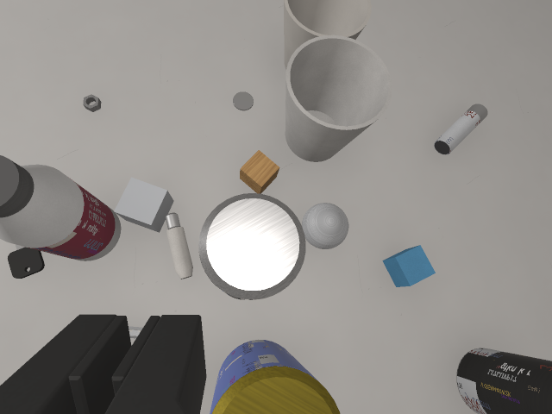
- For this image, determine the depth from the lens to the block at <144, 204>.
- About 26.4 cm
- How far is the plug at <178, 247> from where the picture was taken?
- About 27.5 cm
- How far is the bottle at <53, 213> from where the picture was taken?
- About 19.2 cm
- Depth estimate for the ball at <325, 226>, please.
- About 26.9 cm
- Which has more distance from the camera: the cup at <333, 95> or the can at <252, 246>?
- The cup
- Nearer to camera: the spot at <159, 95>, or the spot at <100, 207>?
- The spot at <100, 207>
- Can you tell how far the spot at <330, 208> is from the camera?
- About 27.6 cm
